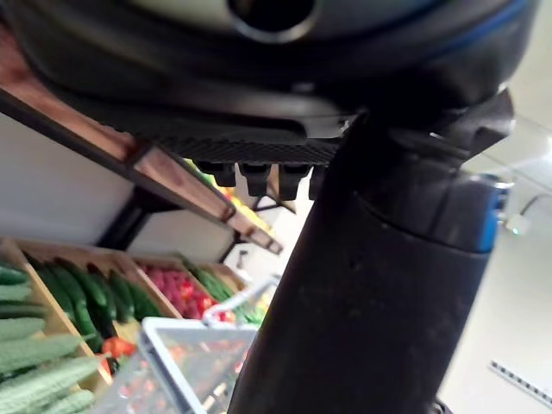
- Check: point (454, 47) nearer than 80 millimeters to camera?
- yep
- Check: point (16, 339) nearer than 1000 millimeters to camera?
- yep
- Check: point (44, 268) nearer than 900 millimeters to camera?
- yep
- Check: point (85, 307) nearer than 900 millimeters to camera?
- yep
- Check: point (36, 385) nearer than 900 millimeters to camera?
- yep
